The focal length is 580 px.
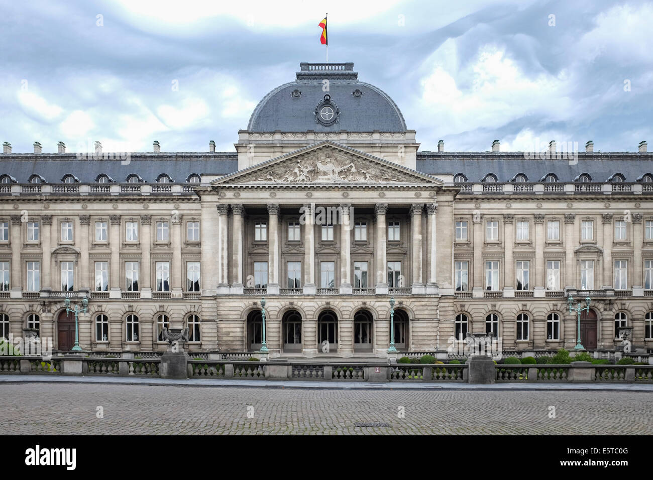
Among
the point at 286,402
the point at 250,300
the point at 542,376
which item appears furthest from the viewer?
the point at 250,300

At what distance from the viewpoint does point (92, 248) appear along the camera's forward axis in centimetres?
5966

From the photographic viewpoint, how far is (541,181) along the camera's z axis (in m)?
61.2

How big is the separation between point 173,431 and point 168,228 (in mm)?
46342

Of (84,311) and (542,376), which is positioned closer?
(542,376)

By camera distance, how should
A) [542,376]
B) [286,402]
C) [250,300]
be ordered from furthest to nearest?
[250,300] → [542,376] → [286,402]

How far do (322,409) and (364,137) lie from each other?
40.0 m

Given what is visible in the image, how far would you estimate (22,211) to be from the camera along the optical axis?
59531mm

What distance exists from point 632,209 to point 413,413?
49.8 metres

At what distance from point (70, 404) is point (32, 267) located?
44077mm

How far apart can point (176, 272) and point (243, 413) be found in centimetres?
4253

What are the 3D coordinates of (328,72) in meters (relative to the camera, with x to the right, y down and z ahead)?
(0.24, -17.91, 61.81)

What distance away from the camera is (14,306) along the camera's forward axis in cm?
5884

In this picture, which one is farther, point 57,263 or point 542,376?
point 57,263

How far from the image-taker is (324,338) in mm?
57969

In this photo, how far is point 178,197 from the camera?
59250 mm

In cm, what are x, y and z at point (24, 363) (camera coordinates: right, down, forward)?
(-1661, 681, 3188)

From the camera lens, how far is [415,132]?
57.3m

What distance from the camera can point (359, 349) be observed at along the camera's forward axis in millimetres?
57125

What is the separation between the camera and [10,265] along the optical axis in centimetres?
5959

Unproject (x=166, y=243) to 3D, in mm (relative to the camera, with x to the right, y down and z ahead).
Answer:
(-16509, 337, 59844)

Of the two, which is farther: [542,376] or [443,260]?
[443,260]

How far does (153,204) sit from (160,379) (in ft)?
108
